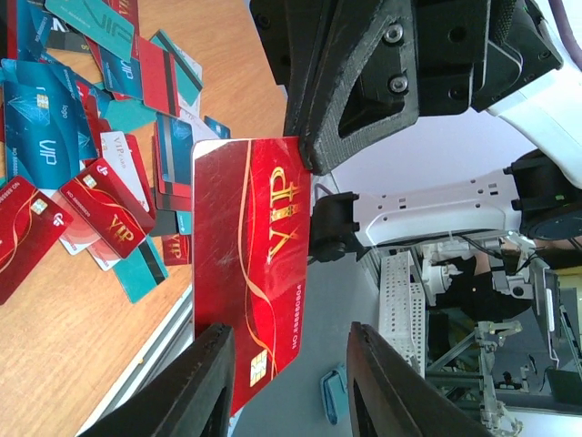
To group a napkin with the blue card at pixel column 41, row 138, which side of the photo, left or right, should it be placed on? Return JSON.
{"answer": "left"}
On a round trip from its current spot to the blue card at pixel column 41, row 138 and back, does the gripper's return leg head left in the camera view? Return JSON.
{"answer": "no"}
